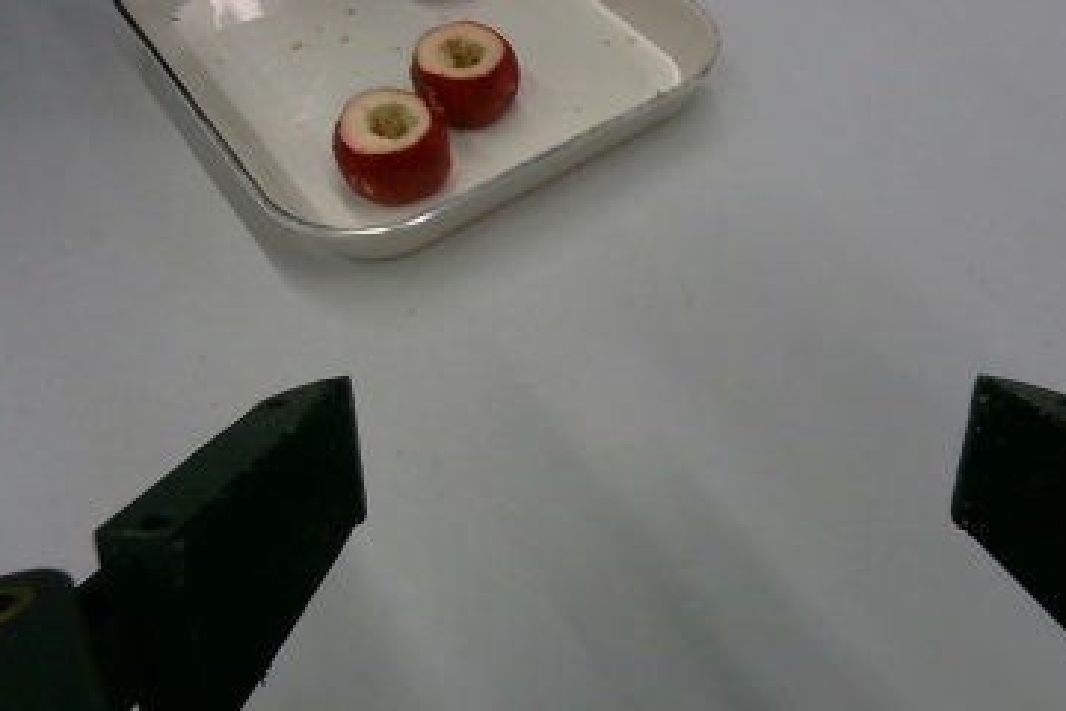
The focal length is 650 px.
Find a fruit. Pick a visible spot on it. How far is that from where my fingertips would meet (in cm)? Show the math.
Where the fingertips would meet: pixel (647, 392), depth ≈ 11.2 cm
Fruit: pixel (392, 137), depth ≈ 17.5 cm
Ahead = object depth - fingertip depth = 17.5 - 11.2 = 6.3 cm
Right of the fingertips ≈ -6.5 cm
Down from the fingertips ≈ -6.6 cm
Total distance = √(ahead² + right² + down²) = √(6.3² + (-6.5)² + (-6.6)²) = 11.2 cm
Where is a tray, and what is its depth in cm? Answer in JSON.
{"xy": [265, 63], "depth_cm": 20.4}
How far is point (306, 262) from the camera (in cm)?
17.1
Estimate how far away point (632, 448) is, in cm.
15.2
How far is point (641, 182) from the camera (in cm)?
19.6
